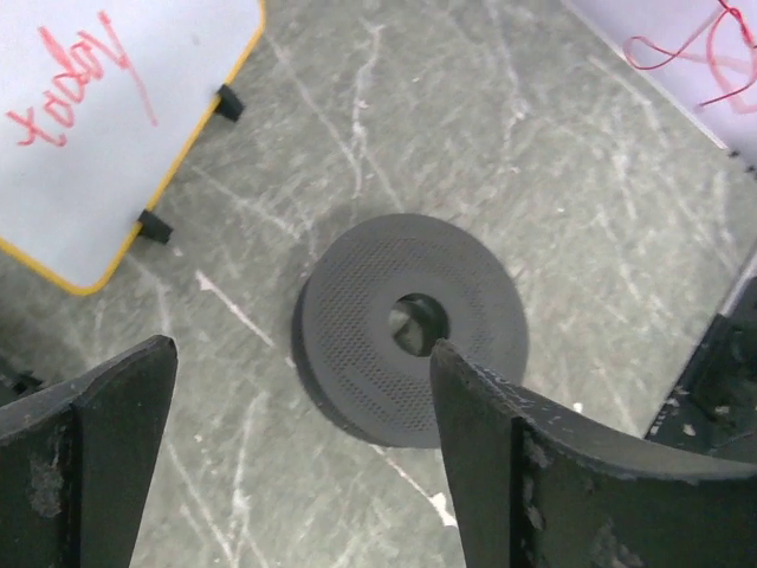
* **distance from fingertips to the black perforated plastic spool:** 30.5 cm
* **required lateral move for the whiteboard at (28, 107):** Left
* **camera depth of the whiteboard at (28, 107):** 34.4 cm
